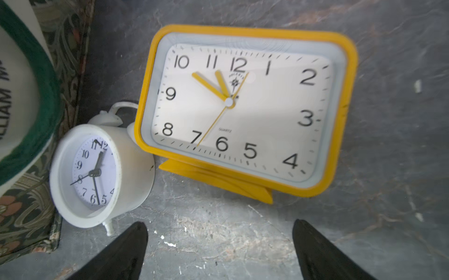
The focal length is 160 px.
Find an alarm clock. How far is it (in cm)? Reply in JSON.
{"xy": [244, 103], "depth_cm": 12.1}
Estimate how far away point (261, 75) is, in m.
0.118
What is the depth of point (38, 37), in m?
0.119
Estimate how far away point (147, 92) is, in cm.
13.4
